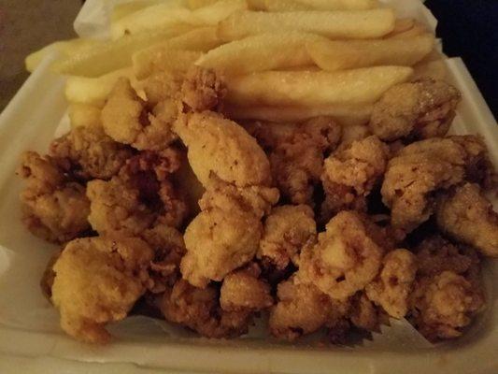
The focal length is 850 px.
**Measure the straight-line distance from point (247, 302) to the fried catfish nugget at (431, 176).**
Roughly 80 mm

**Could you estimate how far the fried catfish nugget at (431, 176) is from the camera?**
Roughly 302 mm

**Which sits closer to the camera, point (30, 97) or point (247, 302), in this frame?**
Point (247, 302)

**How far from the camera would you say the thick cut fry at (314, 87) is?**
Roughly 339 mm

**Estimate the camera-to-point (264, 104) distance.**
Roughly 345 mm

